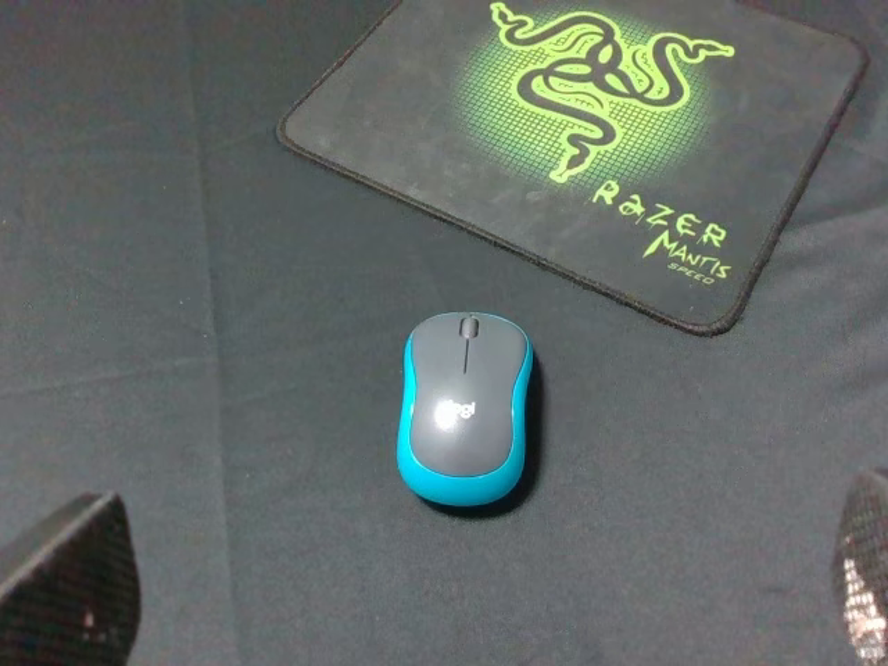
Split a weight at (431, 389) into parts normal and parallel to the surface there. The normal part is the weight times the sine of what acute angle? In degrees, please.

79°

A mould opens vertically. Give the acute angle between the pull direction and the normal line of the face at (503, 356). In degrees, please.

15°

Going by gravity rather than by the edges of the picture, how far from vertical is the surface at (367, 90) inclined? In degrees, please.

88°

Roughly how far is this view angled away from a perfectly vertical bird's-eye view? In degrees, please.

34°

